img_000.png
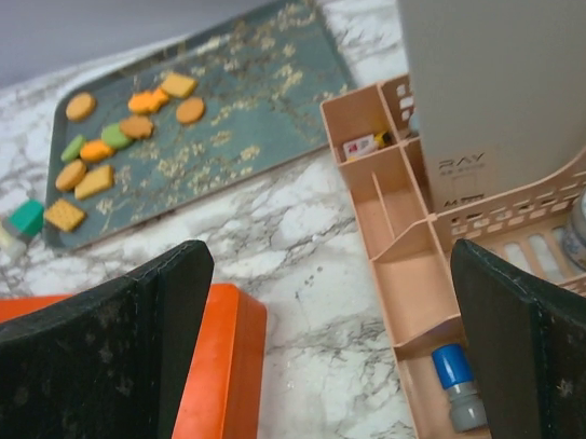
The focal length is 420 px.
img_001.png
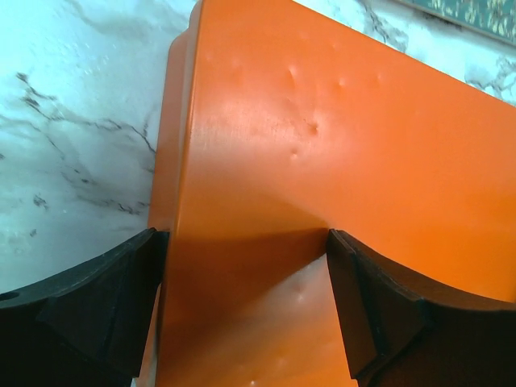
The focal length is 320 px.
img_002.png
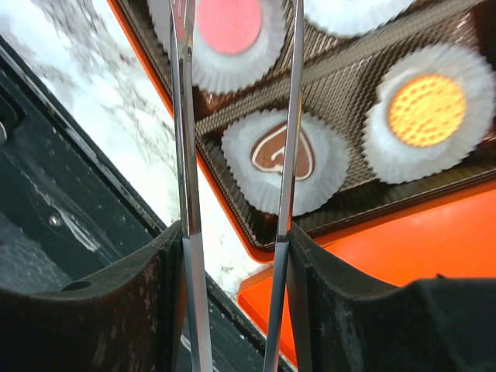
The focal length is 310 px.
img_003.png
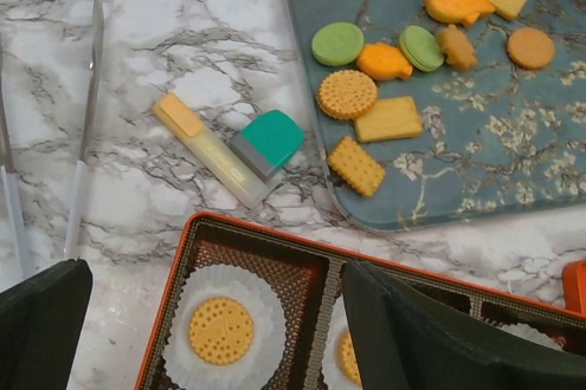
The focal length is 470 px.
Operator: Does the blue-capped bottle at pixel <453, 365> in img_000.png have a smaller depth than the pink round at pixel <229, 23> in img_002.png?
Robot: No.
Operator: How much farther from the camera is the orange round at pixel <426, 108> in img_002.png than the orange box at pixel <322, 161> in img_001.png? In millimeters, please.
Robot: 60 millimetres.
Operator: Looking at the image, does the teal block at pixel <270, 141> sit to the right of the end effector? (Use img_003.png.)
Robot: Yes.
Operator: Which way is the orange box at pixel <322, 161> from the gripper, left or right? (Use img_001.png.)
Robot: Right.
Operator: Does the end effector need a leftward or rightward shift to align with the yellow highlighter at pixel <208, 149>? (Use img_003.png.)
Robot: Left.
